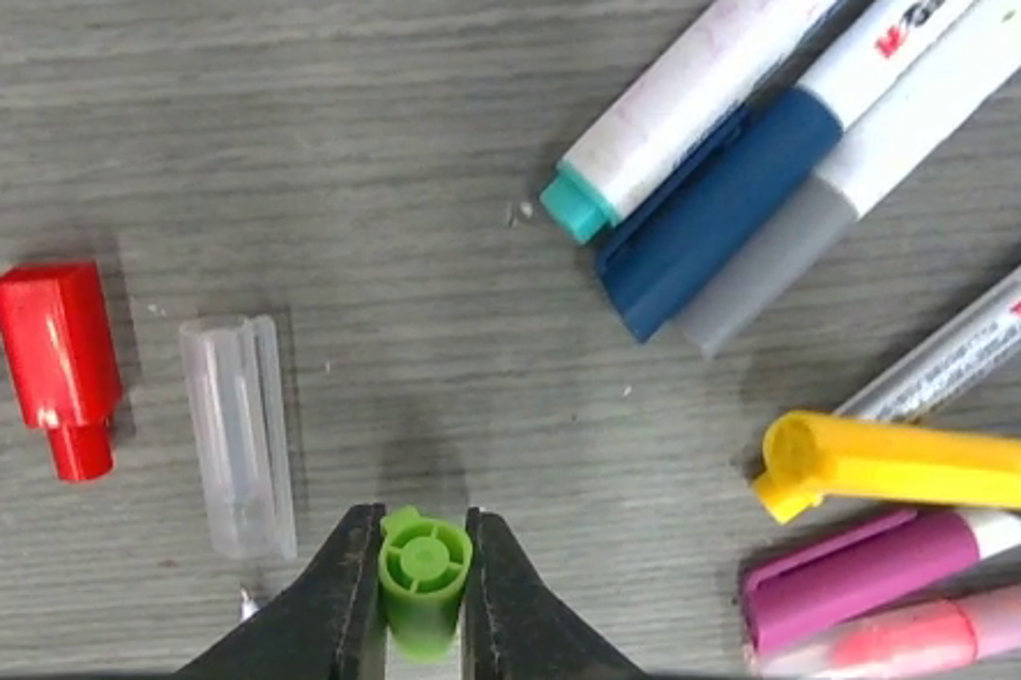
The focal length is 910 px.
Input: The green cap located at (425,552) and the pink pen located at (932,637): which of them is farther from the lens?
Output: The pink pen
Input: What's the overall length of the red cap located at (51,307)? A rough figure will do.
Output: 0.03 meters
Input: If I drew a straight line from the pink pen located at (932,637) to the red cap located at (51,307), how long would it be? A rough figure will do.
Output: 0.16 meters
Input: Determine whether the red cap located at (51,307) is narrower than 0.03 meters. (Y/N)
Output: Y
